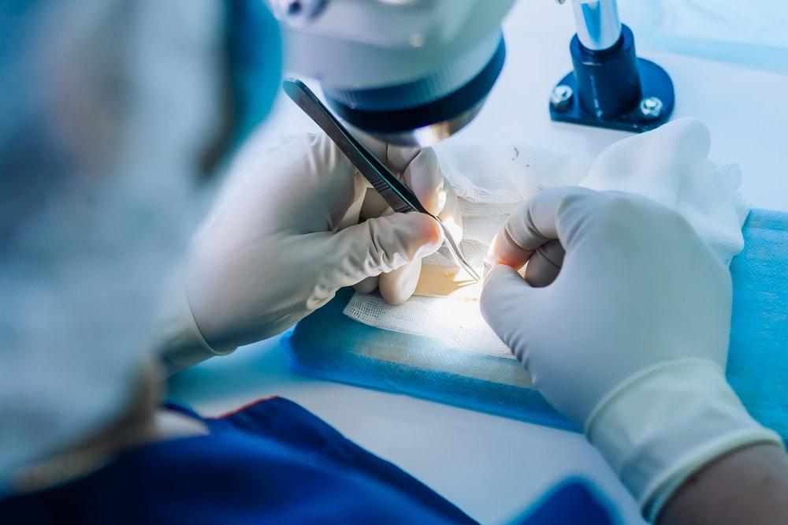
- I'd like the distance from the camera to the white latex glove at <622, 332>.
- roughly 43.4 cm
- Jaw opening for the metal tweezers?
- roughly 1.1 cm
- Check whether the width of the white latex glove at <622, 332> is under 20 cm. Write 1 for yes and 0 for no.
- 1
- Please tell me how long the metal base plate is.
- roughly 8.1 cm
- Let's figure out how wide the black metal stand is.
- roughly 7.4 cm
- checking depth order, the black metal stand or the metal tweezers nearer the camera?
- the metal tweezers
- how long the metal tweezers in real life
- roughly 14.5 cm
